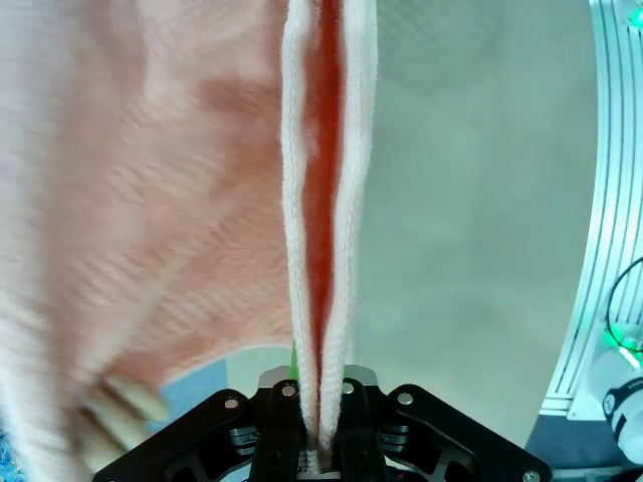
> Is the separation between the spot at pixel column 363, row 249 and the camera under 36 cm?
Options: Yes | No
No
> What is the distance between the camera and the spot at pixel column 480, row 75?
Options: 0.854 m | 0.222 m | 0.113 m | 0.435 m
0.435 m
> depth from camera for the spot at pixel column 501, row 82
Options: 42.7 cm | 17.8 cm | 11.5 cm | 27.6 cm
42.7 cm
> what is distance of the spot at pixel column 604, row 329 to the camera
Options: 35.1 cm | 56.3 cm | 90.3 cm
56.3 cm
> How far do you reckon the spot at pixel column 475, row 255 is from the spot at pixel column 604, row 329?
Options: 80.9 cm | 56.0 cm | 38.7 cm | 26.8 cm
38.7 cm
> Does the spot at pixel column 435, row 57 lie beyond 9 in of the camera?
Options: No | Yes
Yes
